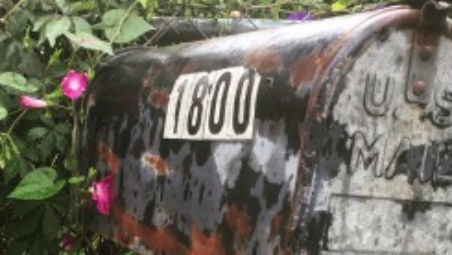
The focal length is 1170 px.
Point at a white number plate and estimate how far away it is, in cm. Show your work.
Position in the image: (213, 106)
Endpoints: (166, 121), (257, 91)
Span in pixels = √((257 - 166)² + (121 - 91)²) = 96 px
Physical span ≈ 7.3 cm
Depth = focal length × physical span / span in pixels = 1170 × 7.3 / 96 = 89.0 cm
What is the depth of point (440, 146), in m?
0.806
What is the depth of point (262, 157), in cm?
82.2
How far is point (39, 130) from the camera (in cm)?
116.9
